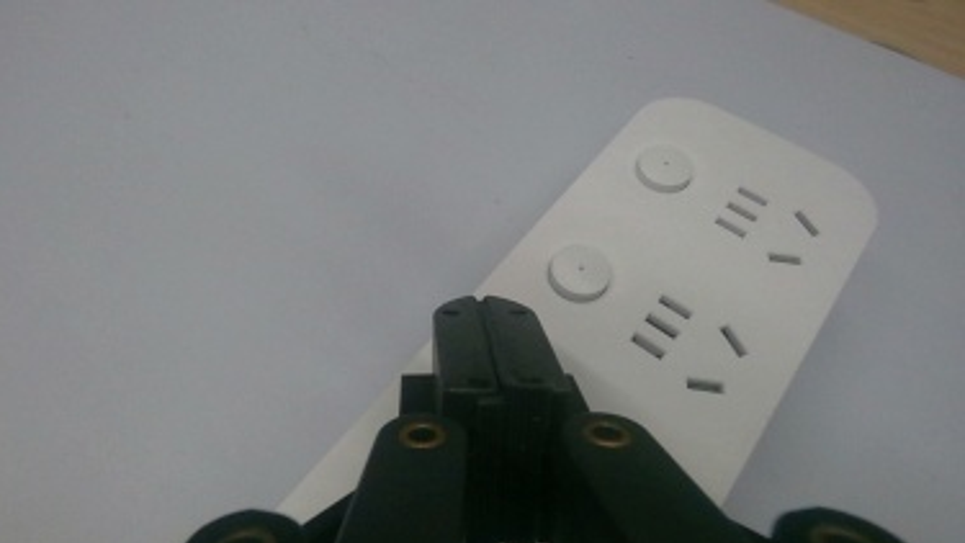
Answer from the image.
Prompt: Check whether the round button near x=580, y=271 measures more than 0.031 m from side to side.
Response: no

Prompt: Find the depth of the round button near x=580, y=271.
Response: around 0.132 m

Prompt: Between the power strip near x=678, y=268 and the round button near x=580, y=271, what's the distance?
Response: around 0.024 m

